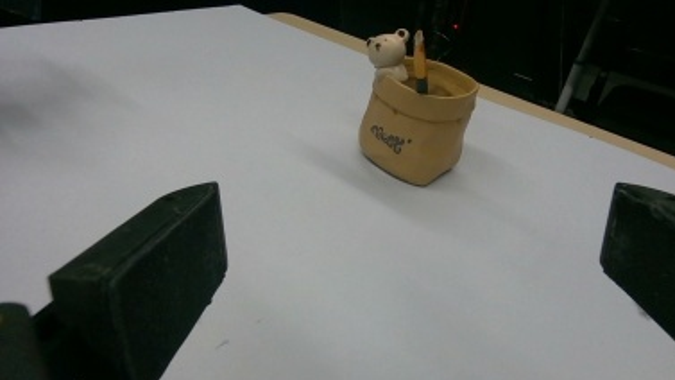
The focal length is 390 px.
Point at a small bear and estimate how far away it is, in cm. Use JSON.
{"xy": [385, 45], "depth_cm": 27.2}
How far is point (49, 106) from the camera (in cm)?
33.7
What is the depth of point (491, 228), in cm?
27.5
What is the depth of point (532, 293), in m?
0.23
